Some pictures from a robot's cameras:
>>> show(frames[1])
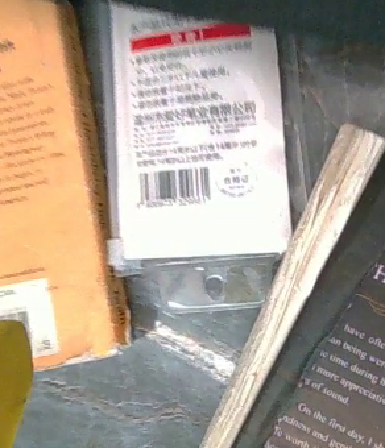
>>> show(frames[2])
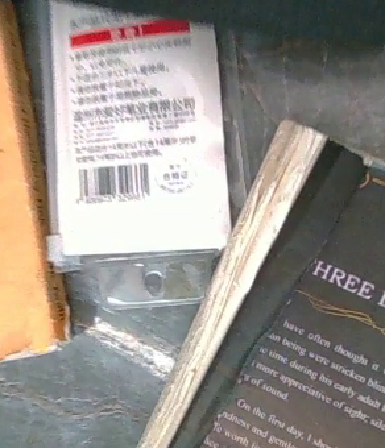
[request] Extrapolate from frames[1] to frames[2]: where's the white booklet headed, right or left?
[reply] left
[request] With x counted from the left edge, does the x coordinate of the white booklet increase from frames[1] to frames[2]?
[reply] no
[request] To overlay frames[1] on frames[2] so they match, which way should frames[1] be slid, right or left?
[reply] left
